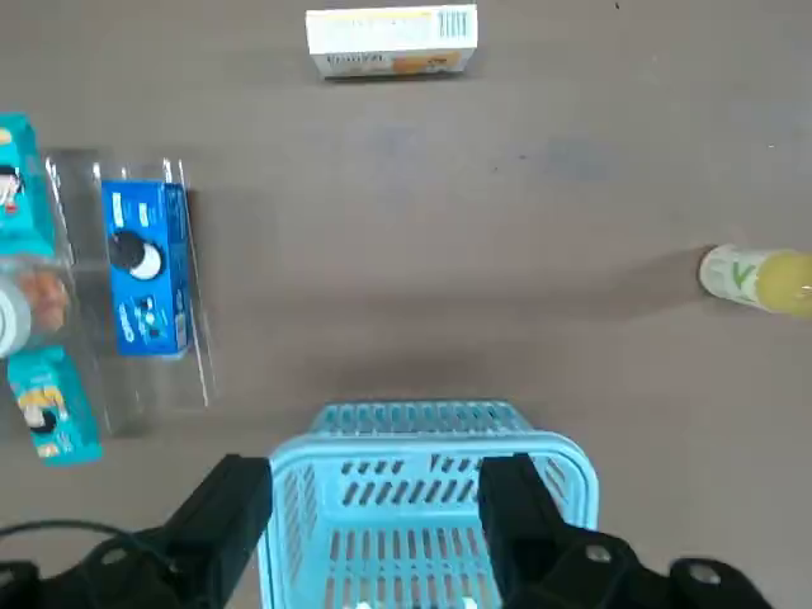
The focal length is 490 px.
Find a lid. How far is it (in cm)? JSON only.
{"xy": [15, 311], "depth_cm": 40.5}
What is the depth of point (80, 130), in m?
0.535
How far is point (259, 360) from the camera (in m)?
0.599
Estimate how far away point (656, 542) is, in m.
0.681
